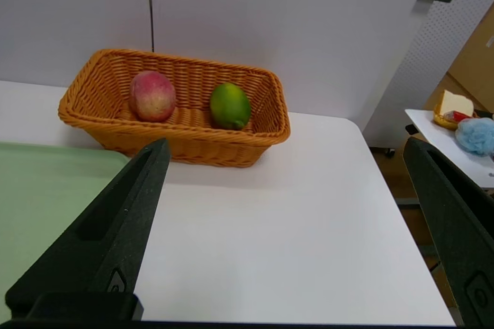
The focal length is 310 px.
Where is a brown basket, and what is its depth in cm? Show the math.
Pixel: (93, 105)
Endpoints: (65, 94), (289, 122)
Size in the image = √((289 - 65)² + (122 - 94)²) = 226 px
True size ≈ 29.6 cm
Distance = focal length · true size / size in the image = 310 · 29.6 / 226 = 40.6 cm
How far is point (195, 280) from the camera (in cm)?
34.0
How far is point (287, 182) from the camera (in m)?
0.481
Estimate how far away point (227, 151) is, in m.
0.437
